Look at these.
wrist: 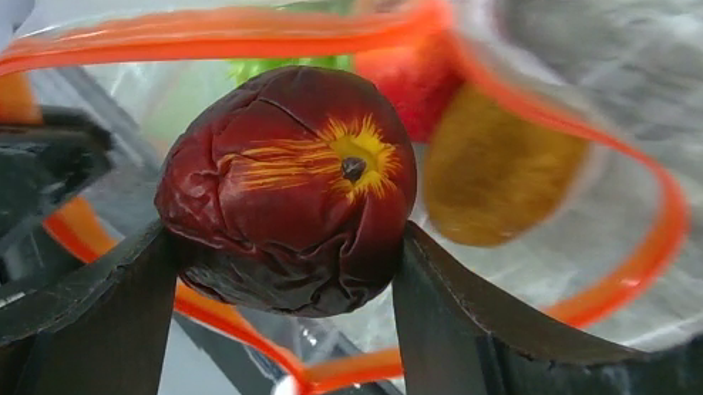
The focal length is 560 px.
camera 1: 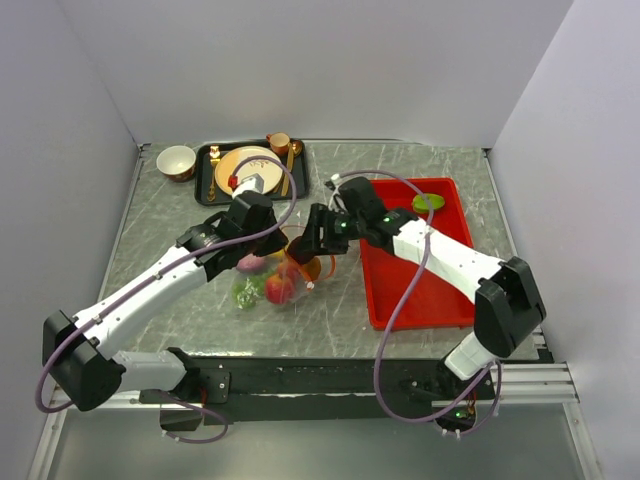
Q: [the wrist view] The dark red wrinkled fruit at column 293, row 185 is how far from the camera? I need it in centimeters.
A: I'd estimate 11.9 centimetres.
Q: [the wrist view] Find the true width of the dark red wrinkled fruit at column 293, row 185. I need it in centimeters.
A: Looks like 5.8 centimetres.
